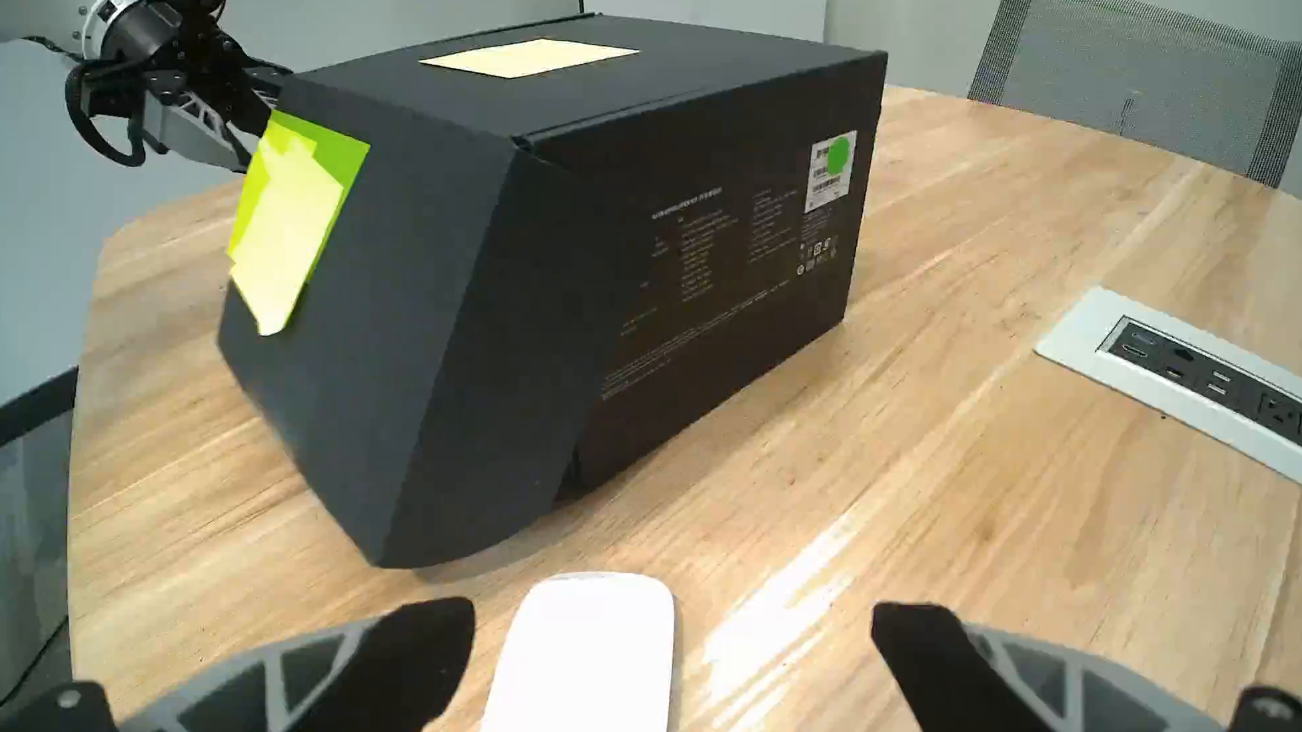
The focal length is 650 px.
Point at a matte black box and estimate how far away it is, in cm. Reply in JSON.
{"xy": [569, 255], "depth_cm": 21.3}
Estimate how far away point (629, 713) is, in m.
0.199
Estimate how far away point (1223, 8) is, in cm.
159.7
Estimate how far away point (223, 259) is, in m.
0.503
